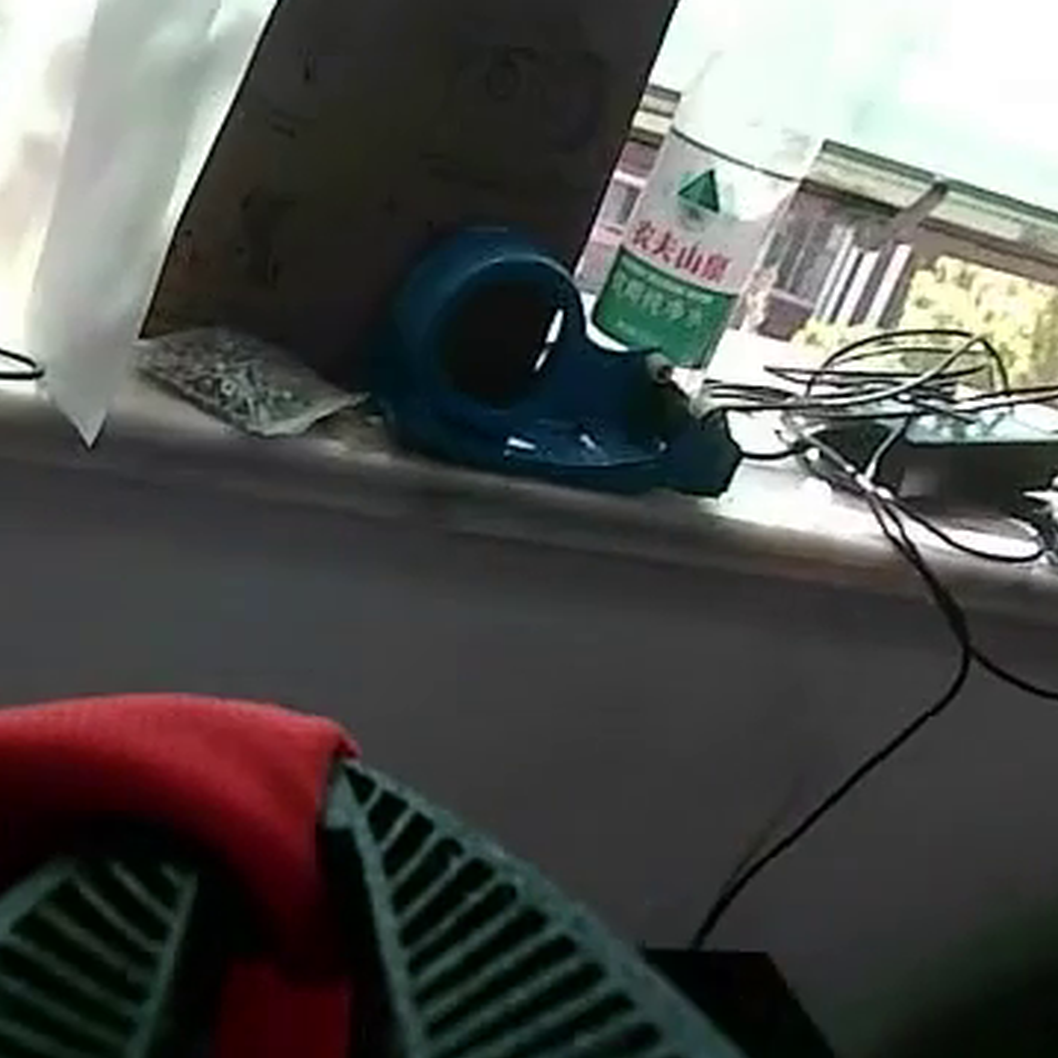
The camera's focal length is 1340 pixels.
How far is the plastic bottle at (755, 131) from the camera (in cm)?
57.0
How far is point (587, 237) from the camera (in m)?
0.542
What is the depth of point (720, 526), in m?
0.564
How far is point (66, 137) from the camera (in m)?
0.501
